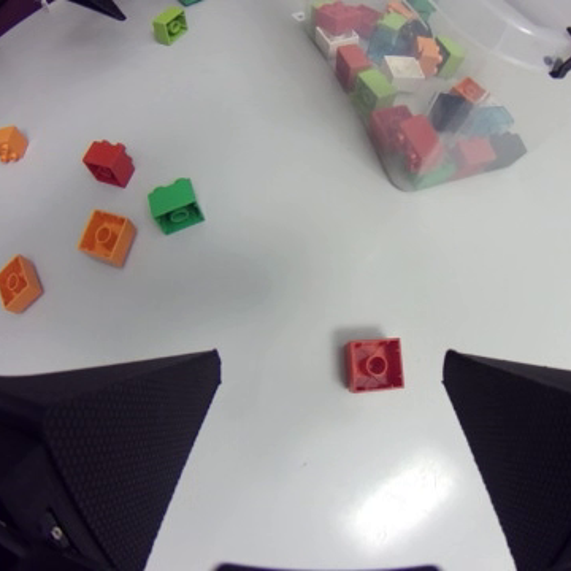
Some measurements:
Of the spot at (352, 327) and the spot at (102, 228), the spot at (352, 327) is lower.
